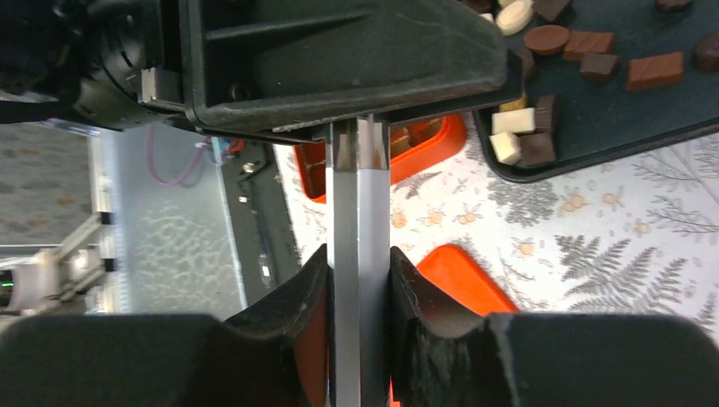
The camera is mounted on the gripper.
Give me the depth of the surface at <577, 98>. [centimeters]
32.7cm
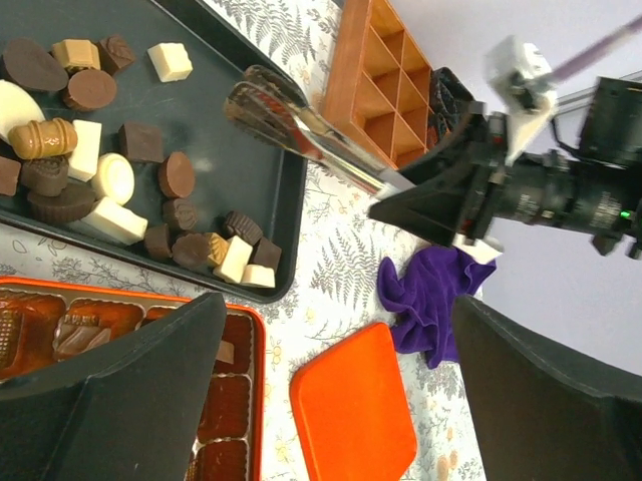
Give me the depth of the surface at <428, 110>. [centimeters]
66.2cm
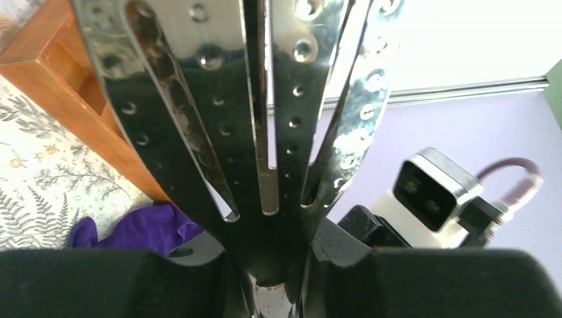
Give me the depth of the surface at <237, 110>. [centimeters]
5.9cm
